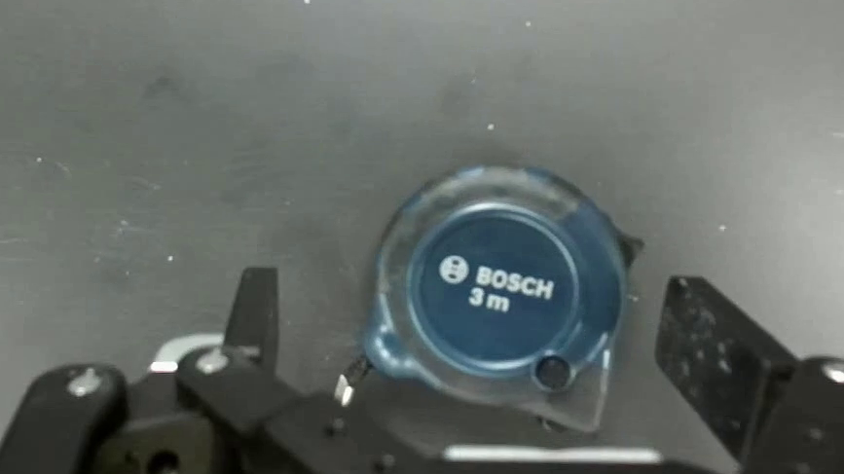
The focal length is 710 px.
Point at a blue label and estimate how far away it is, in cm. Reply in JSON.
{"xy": [493, 268], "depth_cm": 17.1}
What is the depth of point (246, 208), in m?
0.219
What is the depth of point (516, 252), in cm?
16.9
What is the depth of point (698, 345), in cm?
14.4
